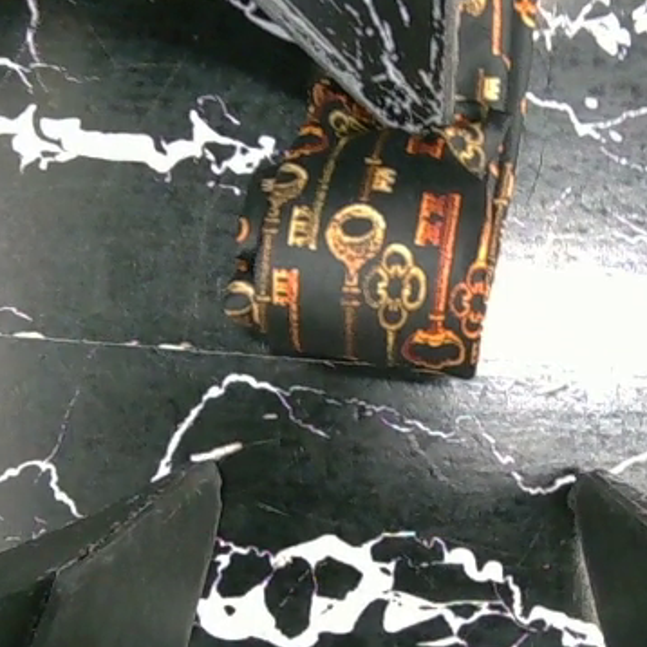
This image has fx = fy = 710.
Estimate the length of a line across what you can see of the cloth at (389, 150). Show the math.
Real size ≈ 4.2 cm
Edges: (298, 133), (513, 174)
Apparent size = sqrt((513 - 298)^2 + (174 - 133)^2) = 219 px
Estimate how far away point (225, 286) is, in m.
0.152
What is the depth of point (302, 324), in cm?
12.6
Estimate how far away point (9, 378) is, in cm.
15.1
